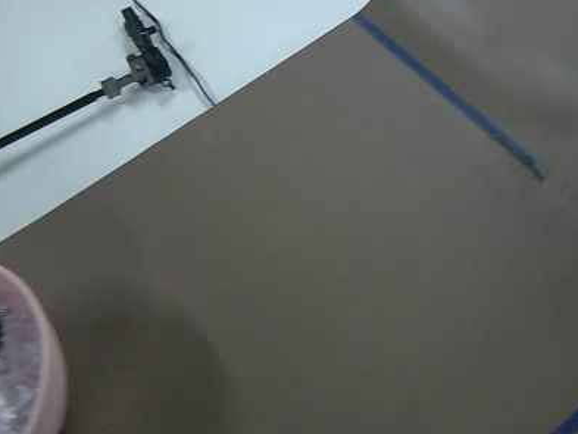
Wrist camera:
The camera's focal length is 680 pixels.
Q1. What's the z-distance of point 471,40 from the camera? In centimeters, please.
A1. 59.8 centimeters, roughly.

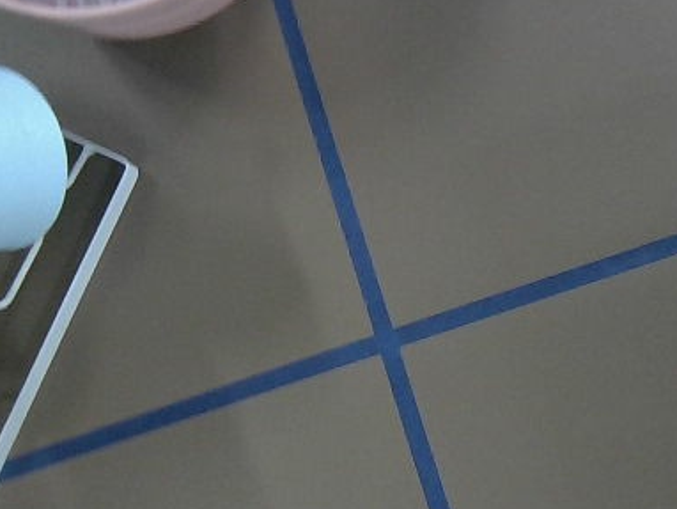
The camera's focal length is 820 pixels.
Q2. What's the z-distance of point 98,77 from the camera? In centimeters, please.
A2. 46.7 centimeters, roughly.

